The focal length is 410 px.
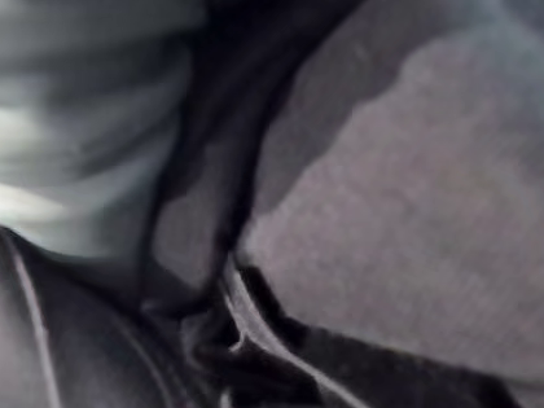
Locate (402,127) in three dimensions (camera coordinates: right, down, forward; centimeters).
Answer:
(1.8, -1.1, 6.1)

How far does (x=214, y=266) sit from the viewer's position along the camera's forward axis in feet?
0.225

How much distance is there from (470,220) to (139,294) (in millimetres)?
54

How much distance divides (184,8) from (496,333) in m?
0.058

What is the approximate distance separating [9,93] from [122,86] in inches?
0.50

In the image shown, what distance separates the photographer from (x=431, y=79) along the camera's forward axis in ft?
0.191

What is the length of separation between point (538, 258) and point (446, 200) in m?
0.013

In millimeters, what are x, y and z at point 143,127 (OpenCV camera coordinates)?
(-18, -10, 57)

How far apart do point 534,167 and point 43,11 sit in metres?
0.060

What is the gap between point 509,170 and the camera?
0.056 m

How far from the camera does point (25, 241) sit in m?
0.065

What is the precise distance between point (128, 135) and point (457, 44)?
4.5 centimetres

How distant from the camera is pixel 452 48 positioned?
5.7cm

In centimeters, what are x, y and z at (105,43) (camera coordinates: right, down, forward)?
(-1.9, -1.9, 4.9)

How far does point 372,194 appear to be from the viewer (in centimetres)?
6.1

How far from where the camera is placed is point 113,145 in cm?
5.5

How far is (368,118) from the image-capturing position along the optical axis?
0.062 metres

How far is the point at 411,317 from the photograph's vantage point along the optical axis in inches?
2.35
